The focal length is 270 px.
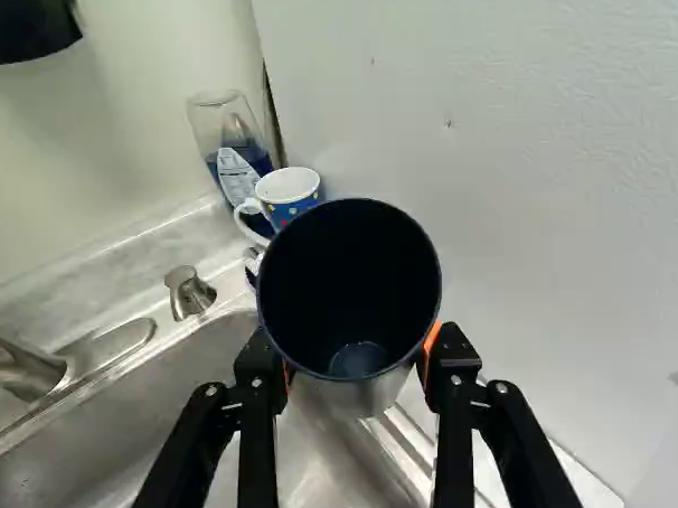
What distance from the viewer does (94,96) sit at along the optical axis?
0.325m

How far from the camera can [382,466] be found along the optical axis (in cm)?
26.4

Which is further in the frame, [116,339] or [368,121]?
[116,339]

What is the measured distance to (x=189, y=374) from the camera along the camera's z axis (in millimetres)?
412

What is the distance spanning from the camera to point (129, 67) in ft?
1.082

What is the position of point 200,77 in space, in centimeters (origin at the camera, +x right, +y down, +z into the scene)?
(-18.7, -24.0, 37.9)

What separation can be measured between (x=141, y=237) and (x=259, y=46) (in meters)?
0.328

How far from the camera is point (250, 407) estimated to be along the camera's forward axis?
0.363ft

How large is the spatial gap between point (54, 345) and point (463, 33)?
0.608m

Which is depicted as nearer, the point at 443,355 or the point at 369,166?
the point at 443,355

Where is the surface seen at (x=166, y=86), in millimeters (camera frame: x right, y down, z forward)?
(-223, -217, 362)

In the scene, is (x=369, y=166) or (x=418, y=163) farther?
(x=369, y=166)

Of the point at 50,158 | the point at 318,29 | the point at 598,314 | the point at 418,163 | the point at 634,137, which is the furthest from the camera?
the point at 50,158

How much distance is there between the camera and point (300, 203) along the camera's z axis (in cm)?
35.2

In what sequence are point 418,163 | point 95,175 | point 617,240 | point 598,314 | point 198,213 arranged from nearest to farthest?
point 617,240
point 598,314
point 418,163
point 95,175
point 198,213

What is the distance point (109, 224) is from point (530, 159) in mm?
511

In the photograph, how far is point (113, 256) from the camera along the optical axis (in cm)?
40.2

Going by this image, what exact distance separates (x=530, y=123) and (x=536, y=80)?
22 mm

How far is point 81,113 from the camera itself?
1.066 feet

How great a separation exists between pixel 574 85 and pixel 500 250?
0.114 m

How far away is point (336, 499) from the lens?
387mm

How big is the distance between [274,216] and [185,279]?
15.6cm

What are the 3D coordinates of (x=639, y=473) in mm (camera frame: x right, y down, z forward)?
(252, 184, 189)
